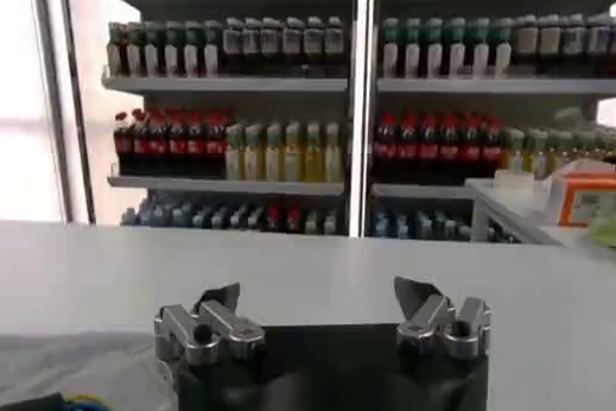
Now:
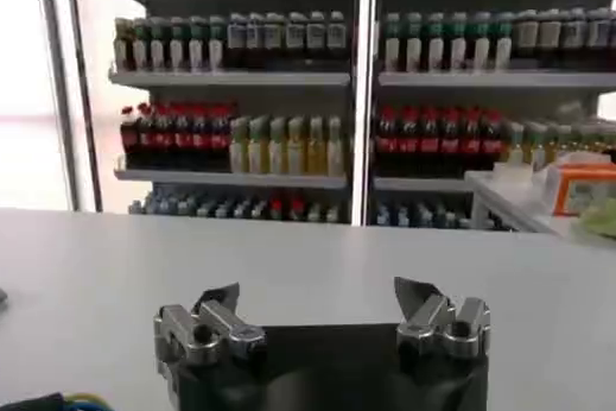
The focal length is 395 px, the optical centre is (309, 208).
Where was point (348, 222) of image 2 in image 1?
[346, 230]
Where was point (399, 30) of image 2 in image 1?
[397, 35]
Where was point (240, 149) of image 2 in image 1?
[236, 155]
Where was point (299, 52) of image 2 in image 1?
[296, 58]
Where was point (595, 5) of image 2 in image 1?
[593, 11]
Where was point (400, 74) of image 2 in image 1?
[398, 80]
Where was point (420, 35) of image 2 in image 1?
[419, 40]
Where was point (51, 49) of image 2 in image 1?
[44, 53]
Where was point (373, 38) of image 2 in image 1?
[371, 44]
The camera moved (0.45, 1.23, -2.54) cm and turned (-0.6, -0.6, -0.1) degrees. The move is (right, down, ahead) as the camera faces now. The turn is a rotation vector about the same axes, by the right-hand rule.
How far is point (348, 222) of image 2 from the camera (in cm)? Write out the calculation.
Match in image 1: (346, 230)
Lens distortion: small
Without the rotation = (346, 230) rotated by (0.6, 0.6, 0.1) degrees = (350, 226)
Parallax in y = 226 - 222 = 4 px, too small to triangulate
Estimated depth ~ 142.5 cm
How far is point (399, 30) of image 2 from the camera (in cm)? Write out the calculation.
Match in image 1: (397, 35)
Lens distortion: small
Without the rotation = (397, 35) rotated by (0.6, 0.6, 0.1) degrees = (402, 30)
Parallax in x = 402 - 399 = 3 px, too small to triangulate
Estimated depth ~ 132.7 cm
